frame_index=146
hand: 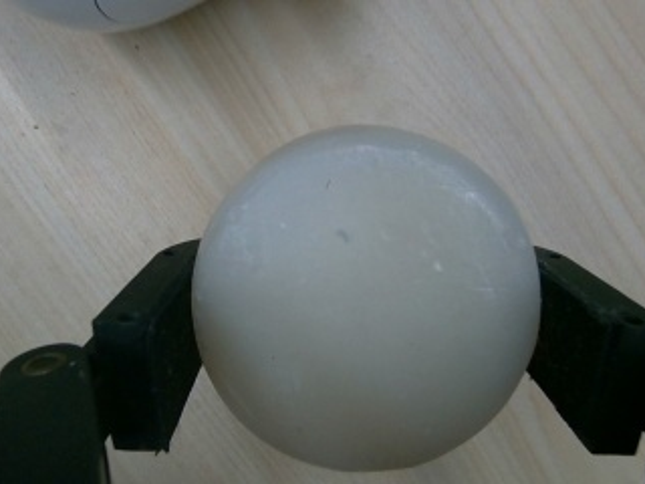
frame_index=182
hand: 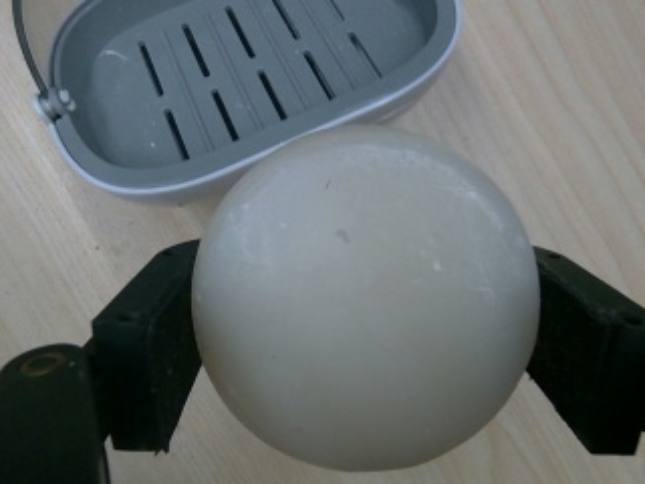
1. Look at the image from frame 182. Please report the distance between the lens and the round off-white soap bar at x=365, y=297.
0.073 meters.
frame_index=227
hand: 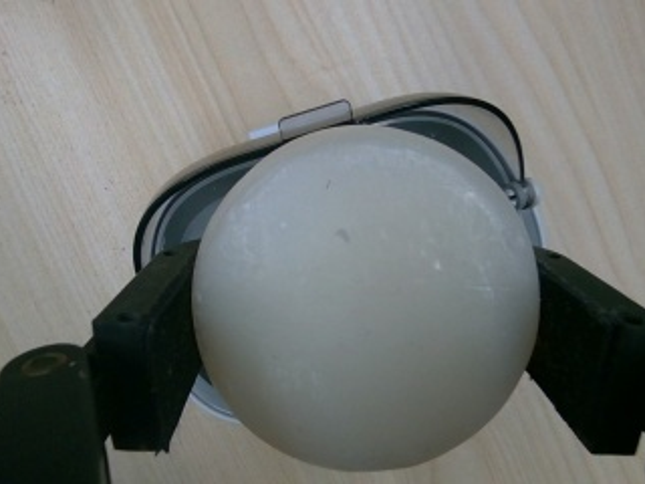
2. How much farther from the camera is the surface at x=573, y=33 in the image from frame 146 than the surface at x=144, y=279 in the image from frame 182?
0.076 meters.
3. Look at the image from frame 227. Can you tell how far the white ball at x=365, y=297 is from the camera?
0.073 meters.
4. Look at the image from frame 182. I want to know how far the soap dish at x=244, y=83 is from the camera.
0.141 meters.
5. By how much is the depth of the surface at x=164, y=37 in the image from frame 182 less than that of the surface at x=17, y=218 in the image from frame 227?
0.030 meters.
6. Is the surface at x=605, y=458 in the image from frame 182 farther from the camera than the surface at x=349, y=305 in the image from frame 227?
Yep.
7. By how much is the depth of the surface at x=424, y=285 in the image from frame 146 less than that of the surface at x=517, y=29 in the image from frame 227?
0.116 meters.
